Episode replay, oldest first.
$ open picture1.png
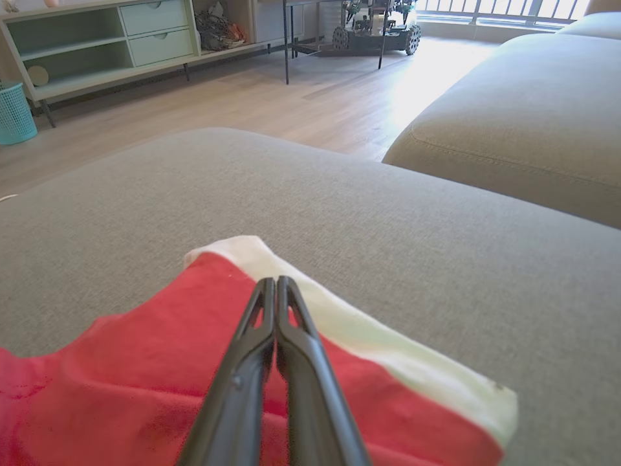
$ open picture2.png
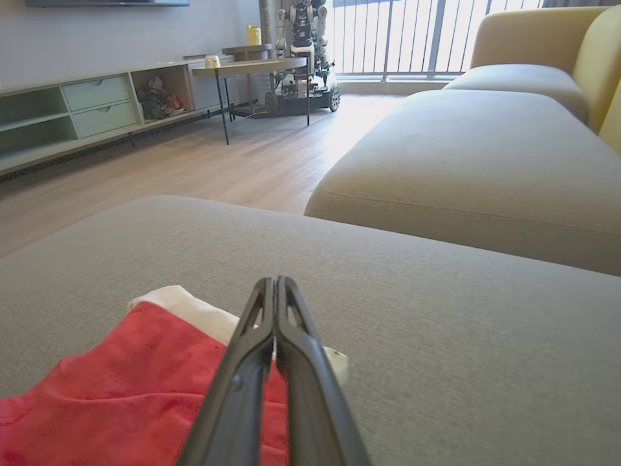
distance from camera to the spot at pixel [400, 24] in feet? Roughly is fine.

11 ft

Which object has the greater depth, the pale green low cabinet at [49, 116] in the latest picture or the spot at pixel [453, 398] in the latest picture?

the pale green low cabinet at [49, 116] in the latest picture

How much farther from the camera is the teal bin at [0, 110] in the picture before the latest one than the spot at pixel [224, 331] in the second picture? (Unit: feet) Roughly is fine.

4 ft

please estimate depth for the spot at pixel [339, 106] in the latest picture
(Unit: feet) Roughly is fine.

10 ft

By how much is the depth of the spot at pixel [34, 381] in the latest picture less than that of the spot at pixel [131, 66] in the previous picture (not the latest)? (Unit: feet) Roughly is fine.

5 ft

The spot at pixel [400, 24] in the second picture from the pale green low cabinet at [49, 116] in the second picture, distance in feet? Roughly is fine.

10 ft

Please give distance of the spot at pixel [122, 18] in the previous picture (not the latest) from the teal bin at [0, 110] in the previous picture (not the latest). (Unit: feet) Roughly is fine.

3 ft

